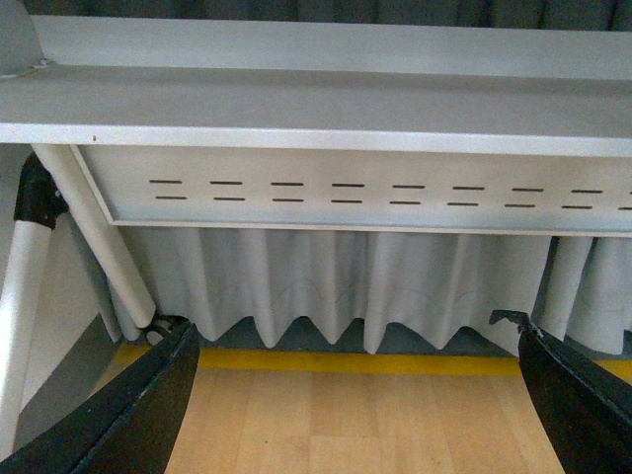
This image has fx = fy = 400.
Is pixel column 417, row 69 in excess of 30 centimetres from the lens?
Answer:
yes
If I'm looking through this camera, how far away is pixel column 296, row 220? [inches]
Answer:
24.0
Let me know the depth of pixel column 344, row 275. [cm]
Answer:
77.0
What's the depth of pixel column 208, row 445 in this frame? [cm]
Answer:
66.9
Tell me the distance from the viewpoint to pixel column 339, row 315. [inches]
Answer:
31.7
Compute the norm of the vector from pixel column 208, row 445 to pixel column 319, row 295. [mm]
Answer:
332
